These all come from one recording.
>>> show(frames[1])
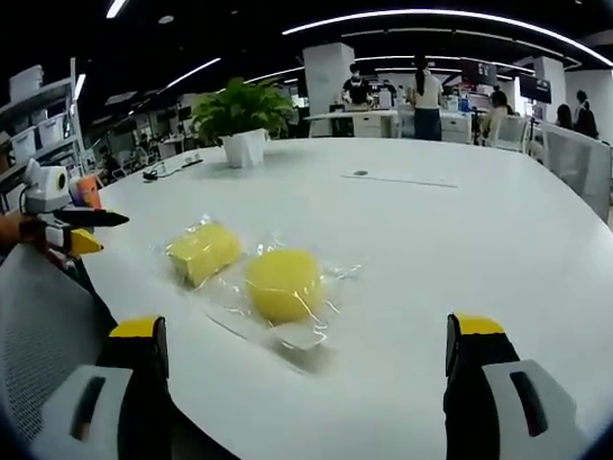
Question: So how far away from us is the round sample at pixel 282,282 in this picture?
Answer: Around 22.2 cm.

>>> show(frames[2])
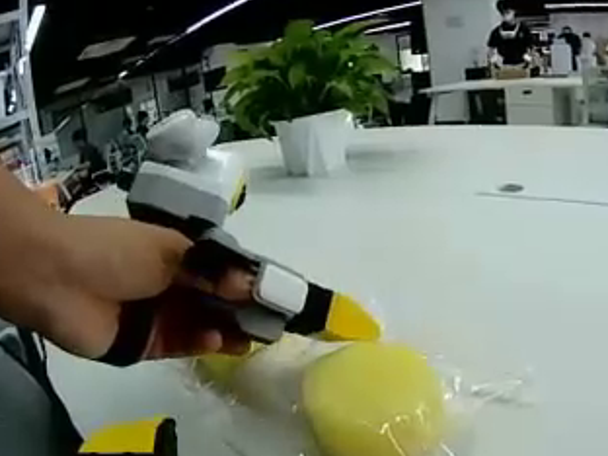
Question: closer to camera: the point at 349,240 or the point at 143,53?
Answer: It looks like the point at 349,240 is nearer.

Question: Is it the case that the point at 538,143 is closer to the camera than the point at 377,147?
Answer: yes

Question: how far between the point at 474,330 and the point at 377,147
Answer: I get 81.3 cm.

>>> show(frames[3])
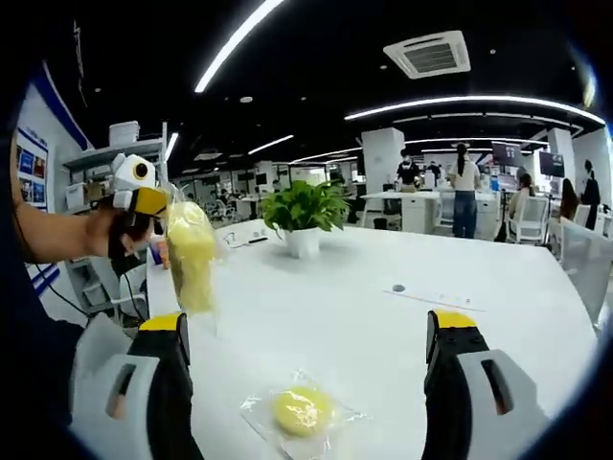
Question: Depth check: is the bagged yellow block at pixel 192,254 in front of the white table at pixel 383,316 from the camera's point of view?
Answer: yes

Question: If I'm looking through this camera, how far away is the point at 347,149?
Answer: 570.7 cm from the camera.

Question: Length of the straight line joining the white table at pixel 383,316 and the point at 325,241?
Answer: About 64.0 cm.

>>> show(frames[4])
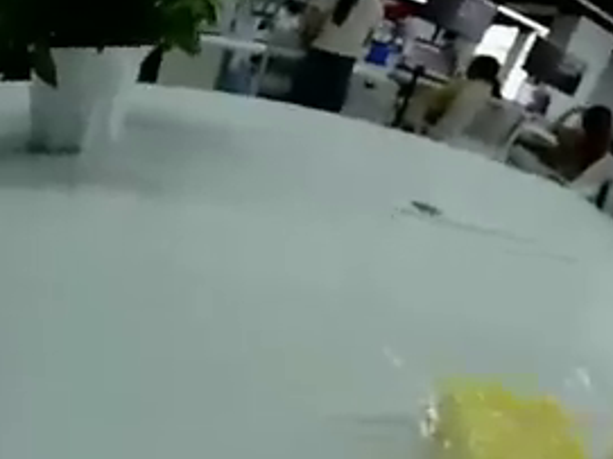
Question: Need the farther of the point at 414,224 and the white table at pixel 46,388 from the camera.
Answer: The point at 414,224 is further away.

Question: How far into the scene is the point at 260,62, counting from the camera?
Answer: About 310.4 cm from the camera.

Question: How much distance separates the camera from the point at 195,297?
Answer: 31.6 cm or so.

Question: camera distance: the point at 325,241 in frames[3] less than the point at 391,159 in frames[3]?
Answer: yes

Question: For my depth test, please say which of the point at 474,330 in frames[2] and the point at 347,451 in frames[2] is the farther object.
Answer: It's the point at 474,330 in frames[2].

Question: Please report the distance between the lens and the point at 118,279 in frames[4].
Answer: Approximately 31.6 cm.

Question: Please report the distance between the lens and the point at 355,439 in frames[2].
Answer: That's 19.1 cm.

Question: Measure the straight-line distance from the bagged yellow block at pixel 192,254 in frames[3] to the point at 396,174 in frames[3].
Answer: Estimated: 568.1 cm.

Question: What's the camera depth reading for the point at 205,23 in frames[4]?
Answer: About 57.9 cm.

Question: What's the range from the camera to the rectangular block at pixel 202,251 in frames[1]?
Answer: 28.8 cm.

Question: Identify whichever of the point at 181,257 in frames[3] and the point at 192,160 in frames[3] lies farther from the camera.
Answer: The point at 192,160 in frames[3] is the farther one.

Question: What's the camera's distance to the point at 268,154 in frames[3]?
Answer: Around 573.3 cm.

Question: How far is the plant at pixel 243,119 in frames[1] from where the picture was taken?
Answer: 71.3 cm.

